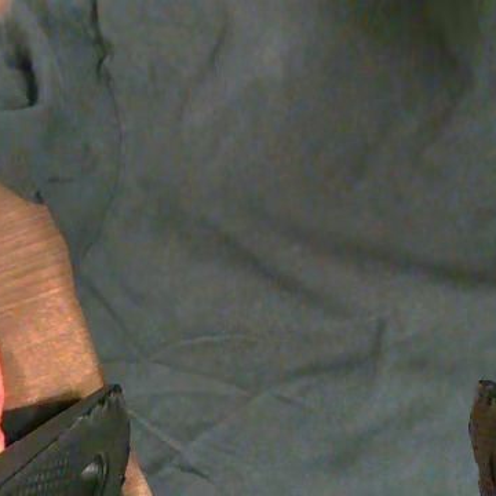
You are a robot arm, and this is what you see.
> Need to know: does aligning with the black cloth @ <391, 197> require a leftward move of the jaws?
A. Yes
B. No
B
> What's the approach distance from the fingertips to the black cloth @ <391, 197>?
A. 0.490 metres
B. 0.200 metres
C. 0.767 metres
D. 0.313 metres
B
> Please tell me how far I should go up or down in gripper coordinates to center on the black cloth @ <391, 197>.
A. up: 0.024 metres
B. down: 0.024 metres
B
